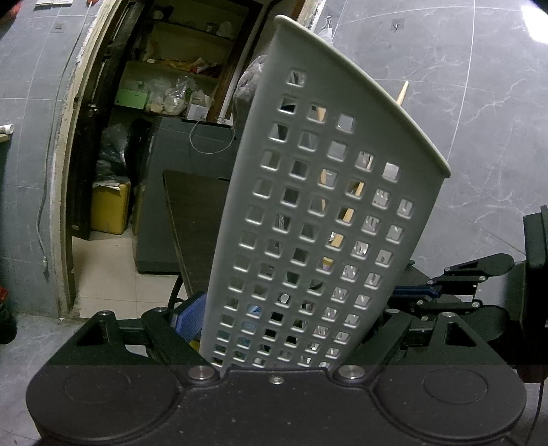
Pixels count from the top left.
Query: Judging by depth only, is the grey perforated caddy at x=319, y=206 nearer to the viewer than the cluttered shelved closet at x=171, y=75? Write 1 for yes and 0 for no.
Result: 1
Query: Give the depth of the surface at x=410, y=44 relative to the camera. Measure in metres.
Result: 0.519 metres
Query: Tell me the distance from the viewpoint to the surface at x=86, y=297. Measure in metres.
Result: 0.962 metres
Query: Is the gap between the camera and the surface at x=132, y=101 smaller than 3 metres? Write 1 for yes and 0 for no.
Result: 1
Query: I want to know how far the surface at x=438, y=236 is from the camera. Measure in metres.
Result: 0.484 metres
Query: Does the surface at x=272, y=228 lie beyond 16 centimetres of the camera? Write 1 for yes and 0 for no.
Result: 0
